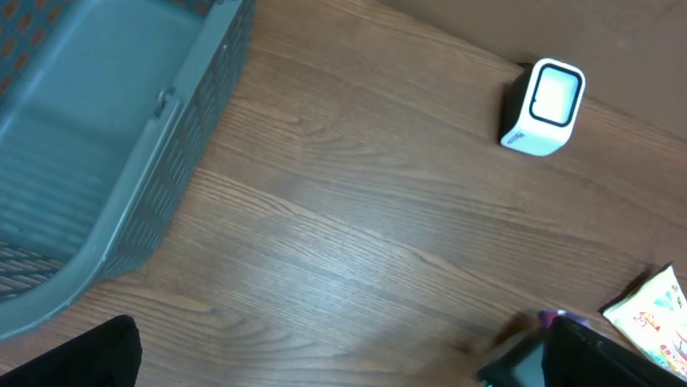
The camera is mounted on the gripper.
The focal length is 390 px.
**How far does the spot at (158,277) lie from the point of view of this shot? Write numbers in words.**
eighteen inches

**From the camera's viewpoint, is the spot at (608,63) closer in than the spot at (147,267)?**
no

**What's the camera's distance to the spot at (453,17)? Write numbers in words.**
twenty-five inches

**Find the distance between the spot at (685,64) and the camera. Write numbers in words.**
twenty-three inches

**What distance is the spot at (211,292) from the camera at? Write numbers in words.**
nineteen inches

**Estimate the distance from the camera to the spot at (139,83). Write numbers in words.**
twenty inches

